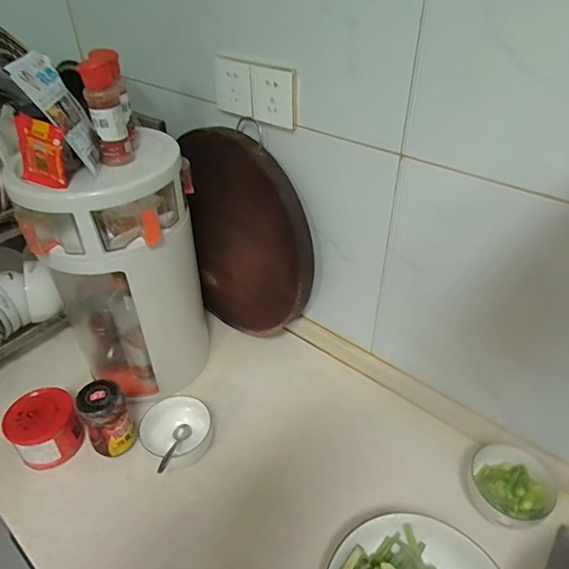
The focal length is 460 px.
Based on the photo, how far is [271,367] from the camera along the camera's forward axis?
84.1 cm

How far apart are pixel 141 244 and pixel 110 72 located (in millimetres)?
216

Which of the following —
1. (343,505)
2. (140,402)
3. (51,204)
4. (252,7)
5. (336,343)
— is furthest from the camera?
(252,7)

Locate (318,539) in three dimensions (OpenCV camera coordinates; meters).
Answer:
(0.048, 0.360, 0.644)

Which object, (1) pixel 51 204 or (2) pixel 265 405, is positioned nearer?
(1) pixel 51 204

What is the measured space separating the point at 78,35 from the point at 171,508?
0.81 meters

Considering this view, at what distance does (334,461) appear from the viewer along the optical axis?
72.8 centimetres

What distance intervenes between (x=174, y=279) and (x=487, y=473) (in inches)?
21.67

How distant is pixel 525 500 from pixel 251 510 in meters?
0.38

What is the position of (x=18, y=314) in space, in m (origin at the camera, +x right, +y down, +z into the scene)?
(-0.470, 0.053, 0.807)

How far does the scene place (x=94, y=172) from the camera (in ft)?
1.95

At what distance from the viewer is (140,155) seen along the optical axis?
2.081ft

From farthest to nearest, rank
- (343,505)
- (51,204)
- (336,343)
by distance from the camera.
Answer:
(336,343) > (343,505) > (51,204)

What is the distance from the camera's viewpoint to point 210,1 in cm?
103.3

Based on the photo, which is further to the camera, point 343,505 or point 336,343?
point 336,343

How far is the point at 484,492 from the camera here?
2.135ft

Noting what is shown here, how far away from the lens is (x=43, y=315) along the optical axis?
2.744ft

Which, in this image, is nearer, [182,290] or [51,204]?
[51,204]

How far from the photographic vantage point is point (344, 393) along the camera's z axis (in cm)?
79.6

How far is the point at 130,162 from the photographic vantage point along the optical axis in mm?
628

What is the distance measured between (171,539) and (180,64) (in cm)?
97.2

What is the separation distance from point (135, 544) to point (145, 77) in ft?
2.97

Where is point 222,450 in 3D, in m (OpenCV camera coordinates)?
(-0.100, 0.265, 0.731)
